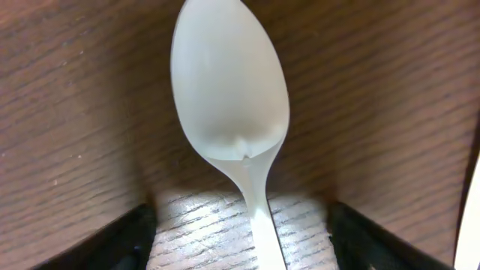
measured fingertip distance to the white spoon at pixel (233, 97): 5 centimetres
